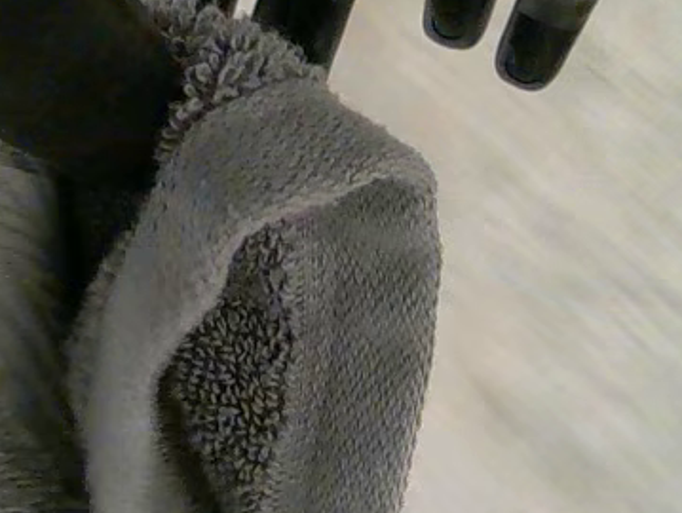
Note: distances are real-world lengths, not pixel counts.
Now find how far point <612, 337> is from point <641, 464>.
0.090 metres
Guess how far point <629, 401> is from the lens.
0.564 metres
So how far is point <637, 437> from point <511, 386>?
0.089 metres
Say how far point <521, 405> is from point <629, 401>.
0.073 metres
